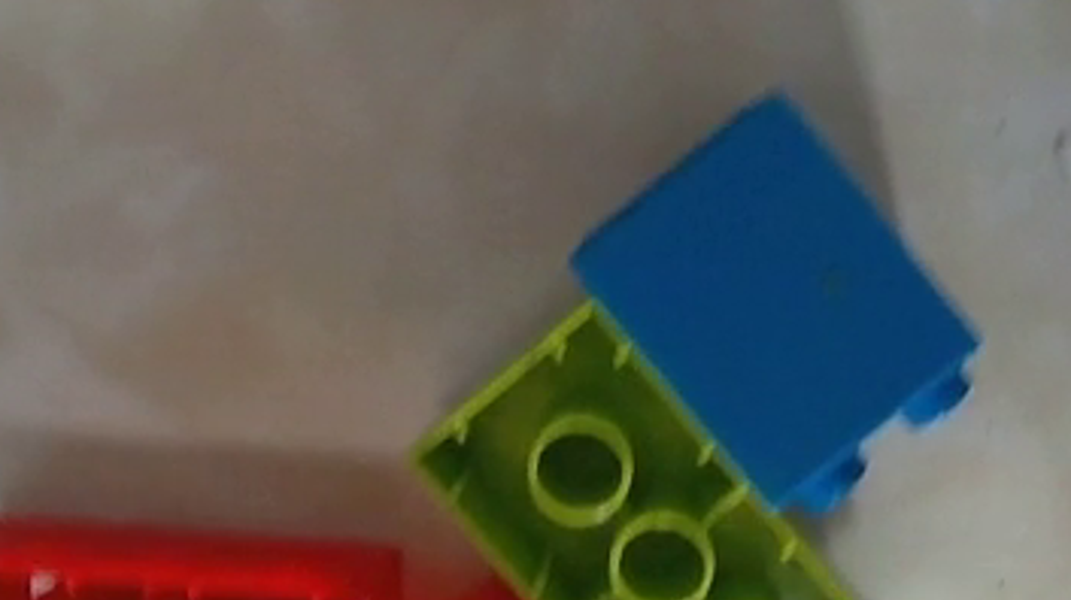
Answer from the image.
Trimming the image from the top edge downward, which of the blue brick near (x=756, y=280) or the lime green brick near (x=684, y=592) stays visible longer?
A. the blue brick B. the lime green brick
B.
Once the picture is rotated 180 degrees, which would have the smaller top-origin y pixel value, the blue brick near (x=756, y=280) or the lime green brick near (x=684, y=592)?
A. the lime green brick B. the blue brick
A.
